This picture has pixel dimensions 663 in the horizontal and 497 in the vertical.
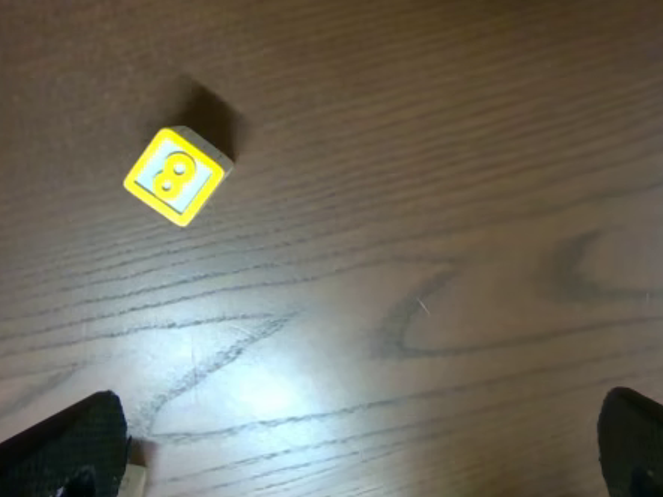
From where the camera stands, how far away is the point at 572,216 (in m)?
0.242

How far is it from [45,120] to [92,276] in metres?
0.072

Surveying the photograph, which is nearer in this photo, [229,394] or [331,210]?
[331,210]

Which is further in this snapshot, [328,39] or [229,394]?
[229,394]

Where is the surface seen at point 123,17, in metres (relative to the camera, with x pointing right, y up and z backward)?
(-0.087, 0.097, -0.207)

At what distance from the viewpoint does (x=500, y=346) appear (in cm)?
26.0

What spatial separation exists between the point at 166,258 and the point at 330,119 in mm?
102

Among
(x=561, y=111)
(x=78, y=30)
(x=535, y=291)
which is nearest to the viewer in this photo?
(x=78, y=30)

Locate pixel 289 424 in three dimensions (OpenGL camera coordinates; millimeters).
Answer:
(-22, -95, -265)

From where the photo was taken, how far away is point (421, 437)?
272mm

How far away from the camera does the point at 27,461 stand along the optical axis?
7.2cm

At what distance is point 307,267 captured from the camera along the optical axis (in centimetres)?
24.1

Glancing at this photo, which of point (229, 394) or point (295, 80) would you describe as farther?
point (229, 394)

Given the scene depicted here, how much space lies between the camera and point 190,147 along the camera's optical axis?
0.634 ft

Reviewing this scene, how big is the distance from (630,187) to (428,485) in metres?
0.200

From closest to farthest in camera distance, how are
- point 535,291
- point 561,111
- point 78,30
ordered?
point 78,30 < point 561,111 < point 535,291

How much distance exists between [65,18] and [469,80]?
0.176m

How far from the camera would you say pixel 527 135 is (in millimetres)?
230

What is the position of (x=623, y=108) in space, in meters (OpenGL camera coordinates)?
(0.142, 0.068, -0.229)

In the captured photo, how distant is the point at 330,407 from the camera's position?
0.865 feet

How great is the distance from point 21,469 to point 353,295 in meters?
0.184

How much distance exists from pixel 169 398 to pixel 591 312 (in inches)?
9.07

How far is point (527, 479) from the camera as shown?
28.5cm
